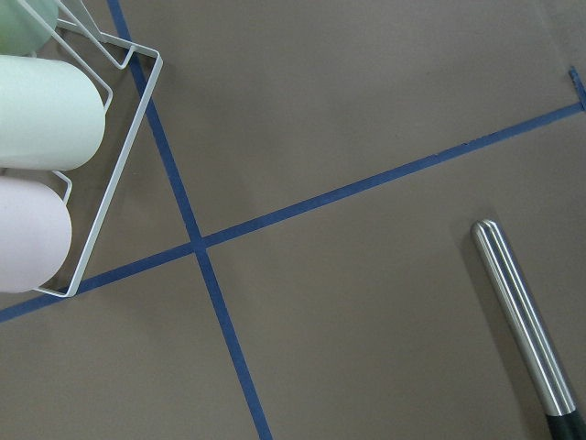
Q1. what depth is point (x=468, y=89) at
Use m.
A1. 0.410 meters

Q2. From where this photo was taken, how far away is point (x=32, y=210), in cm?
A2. 25.1 centimeters

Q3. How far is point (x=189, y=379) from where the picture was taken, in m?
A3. 0.355 meters

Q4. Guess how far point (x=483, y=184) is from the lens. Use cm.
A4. 39.8 centimeters

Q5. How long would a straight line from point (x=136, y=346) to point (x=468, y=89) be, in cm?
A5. 38.2 centimeters

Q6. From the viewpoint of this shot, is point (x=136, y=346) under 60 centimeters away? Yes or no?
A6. yes

